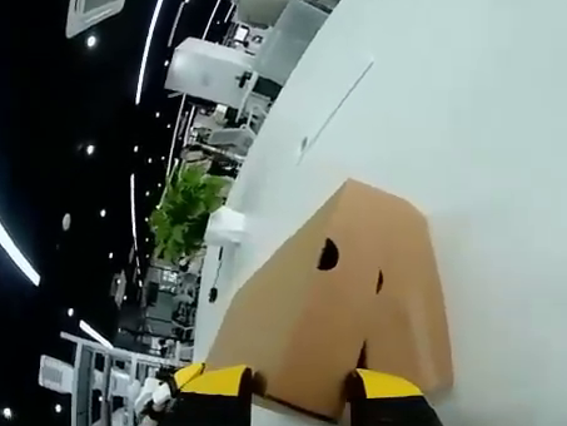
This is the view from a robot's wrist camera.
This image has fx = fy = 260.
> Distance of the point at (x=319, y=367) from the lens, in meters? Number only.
0.103
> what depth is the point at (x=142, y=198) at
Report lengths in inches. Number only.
205.8
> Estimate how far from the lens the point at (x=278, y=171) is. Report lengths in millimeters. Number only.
726
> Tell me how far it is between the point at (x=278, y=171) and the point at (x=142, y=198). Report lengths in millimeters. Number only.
5466
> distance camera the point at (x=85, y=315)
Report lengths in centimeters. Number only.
339.1
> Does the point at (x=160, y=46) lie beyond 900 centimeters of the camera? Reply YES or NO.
NO
